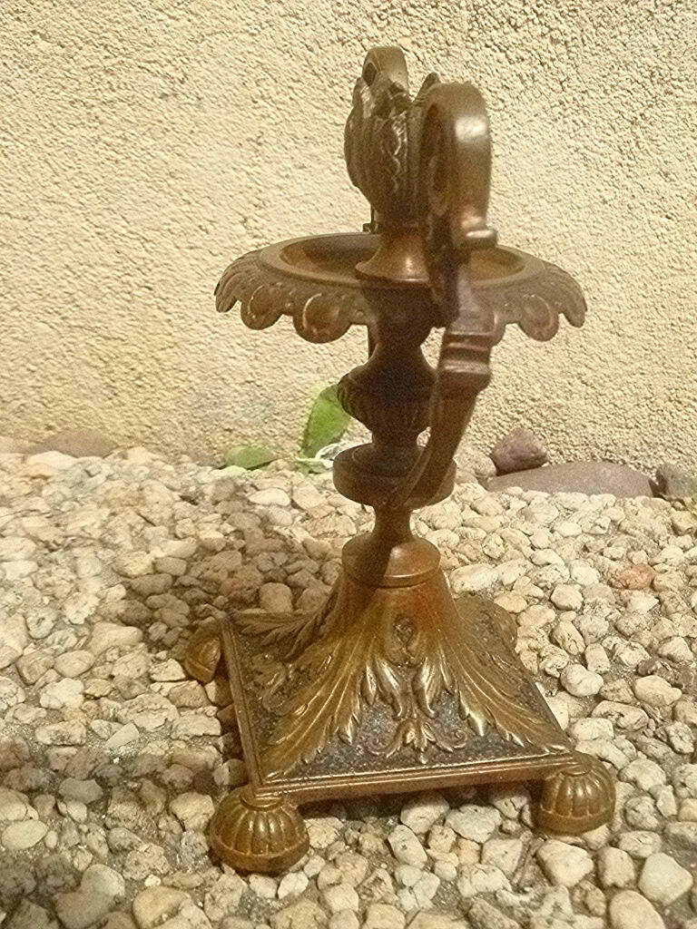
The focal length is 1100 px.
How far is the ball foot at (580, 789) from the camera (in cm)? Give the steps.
Endpoints: (576, 752), (575, 836)
Real span ≈ 2.7 cm
Span in pixels = √((576 - 575)² + (836 - 752)²) = 84 px
Distance from the camera = focal length · real span / span in pixels = 1100 · 2.7 / 84 = 35.4 cm
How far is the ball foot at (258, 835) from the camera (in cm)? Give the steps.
Endpoints: (208, 833), (307, 833)
Real span ≈ 3.0 cm
Span in pixels = 307 - 208 = 99 px
Distance from the camera = focal length · real span / span in pixels = 1100 · 3.0 / 99 = 33.3 cm
